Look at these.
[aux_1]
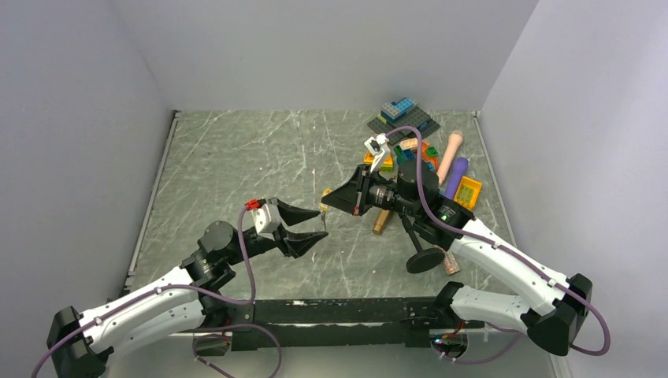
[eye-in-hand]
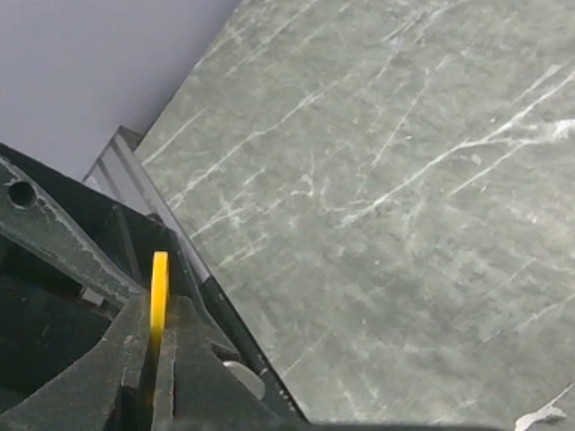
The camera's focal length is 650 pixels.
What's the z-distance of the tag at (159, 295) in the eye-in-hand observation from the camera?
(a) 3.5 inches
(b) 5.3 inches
(b)
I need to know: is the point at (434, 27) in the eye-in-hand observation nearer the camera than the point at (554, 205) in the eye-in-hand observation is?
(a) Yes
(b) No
(b)
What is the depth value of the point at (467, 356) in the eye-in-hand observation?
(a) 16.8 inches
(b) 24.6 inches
(a)
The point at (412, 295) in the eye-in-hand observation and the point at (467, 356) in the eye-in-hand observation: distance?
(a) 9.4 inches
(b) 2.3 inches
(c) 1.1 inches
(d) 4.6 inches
(b)
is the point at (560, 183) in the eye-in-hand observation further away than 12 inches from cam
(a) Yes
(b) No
(a)
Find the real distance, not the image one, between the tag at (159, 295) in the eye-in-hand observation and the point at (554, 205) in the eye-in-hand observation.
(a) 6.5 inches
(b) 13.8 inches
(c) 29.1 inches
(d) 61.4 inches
(b)
